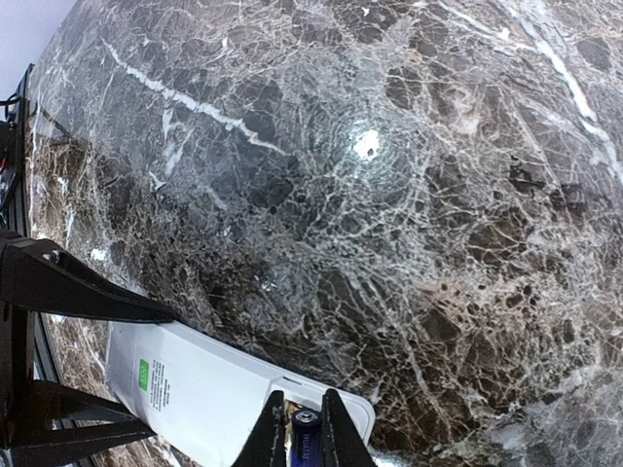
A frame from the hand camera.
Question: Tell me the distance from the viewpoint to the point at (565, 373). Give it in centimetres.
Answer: about 7.8 centimetres

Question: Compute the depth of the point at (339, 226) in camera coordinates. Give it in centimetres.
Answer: about 12.1 centimetres

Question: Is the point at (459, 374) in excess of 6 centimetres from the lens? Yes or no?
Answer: yes

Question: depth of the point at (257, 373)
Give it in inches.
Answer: about 4.3 inches

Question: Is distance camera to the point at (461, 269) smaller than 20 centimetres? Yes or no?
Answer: yes

